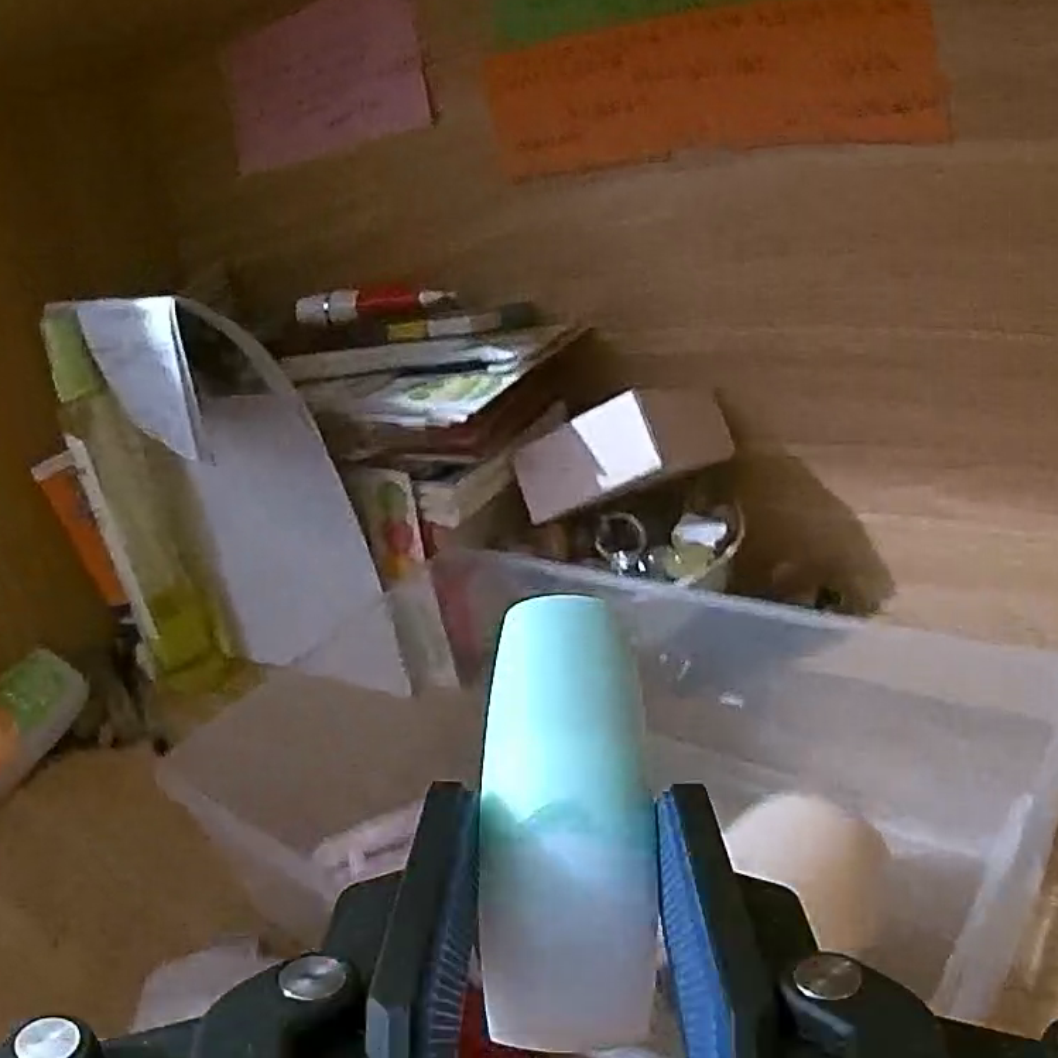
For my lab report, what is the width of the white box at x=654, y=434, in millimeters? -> roughly 37 mm
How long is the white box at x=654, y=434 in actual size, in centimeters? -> Roughly 9.3 cm.
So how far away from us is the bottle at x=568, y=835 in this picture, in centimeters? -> Approximately 11.0 cm.
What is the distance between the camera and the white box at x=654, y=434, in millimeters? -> 332 mm or so.
